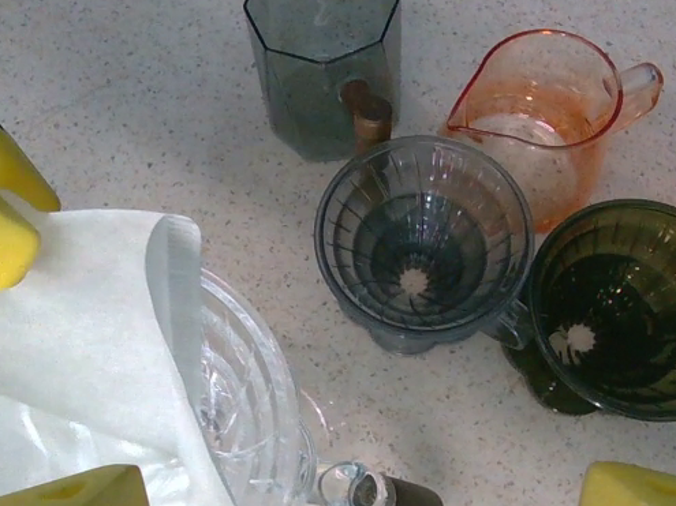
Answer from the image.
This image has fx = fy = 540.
Question: Measured against the orange pitcher, does the grey dripper at pixel (421, 240) sit left or right in the frame?
Answer: left

Question: Starting at the coffee filter in the picture, would you move down or up to reach the grey dripper at pixel (421, 240)?
Answer: up

Question: What horizontal direction, left or right, takes the coffee filter to the grey dripper at pixel (421, 240) in this picture?
Answer: right

Question: Which side should the gripper move toward to decrease its distance from the green dripper at pixel (639, 303)?
Answer: right

Question: Relative to the green dripper at pixel (639, 303), is the coffee filter closer to or farther from the camera?
Answer: closer

